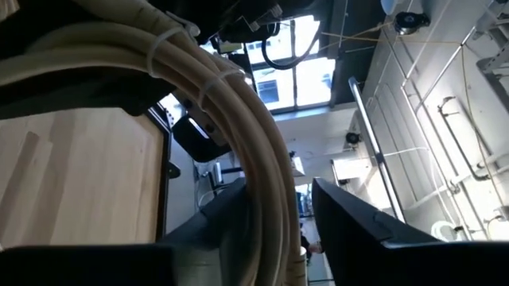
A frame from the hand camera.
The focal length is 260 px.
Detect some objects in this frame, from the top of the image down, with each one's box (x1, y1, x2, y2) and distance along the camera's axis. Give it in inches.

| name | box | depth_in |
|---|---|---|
| window | [297, 58, 335, 106] | 196.6 |
| metal wall pipe | [407, 165, 509, 210] | 126.8 |

